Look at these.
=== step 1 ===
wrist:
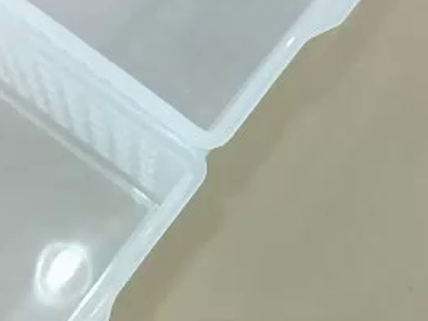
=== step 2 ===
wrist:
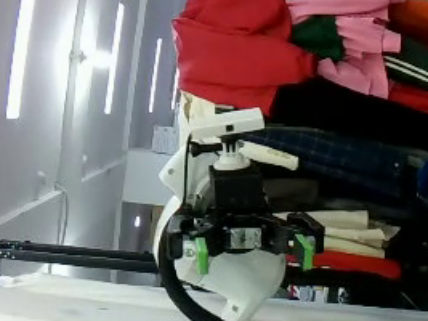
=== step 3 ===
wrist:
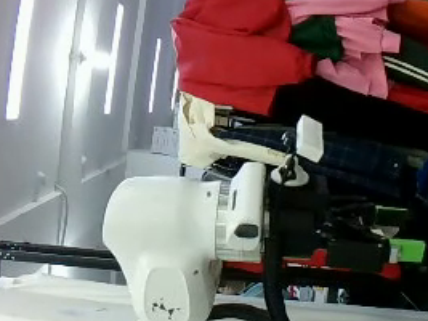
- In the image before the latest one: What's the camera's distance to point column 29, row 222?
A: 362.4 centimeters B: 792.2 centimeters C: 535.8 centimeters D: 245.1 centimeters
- A
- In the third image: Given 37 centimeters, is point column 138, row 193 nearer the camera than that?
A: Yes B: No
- B
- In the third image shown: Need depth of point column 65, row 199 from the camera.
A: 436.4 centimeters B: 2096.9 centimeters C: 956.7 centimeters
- A
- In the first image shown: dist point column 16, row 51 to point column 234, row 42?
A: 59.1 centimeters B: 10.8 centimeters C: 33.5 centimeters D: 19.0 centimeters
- B
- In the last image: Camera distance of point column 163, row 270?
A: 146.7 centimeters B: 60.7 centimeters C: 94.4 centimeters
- B
